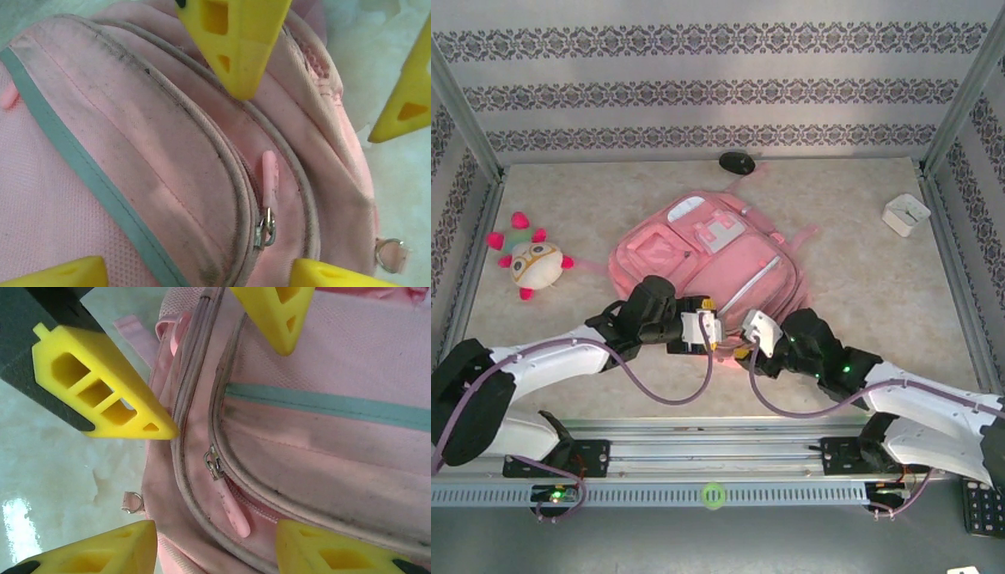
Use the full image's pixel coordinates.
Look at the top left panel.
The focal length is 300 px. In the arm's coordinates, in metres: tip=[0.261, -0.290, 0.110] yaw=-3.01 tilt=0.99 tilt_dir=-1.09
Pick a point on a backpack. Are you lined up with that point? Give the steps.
Backpack: pixel (111, 209)
Where the gripper would land, going straight down: (216, 277)
Error right in the picture ≈ -0.035 m
Error up in the picture ≈ 0.025 m
Picture right, in the arm's axes = (cos(yaw), sin(yaw)) = (cos(-3.01), sin(-3.01)) = (-0.991, -0.131)
Picture up, in the arm's axes = (-sin(yaw), cos(yaw)) = (0.131, -0.991)
Move = error right × picture right + error up × picture up = -0.035 × (-0.991, -0.131) + 0.025 × (0.131, -0.991) = (0.038, -0.020) m
Goal = tip + move = (0.261, -0.290) + (0.038, -0.020) = (0.299, -0.310) m
Length of the move = √(0.038² + (-0.020)²) = 0.043 m
Lined up (within 0.02 m)? 0.043 ≥ 0.02, so no
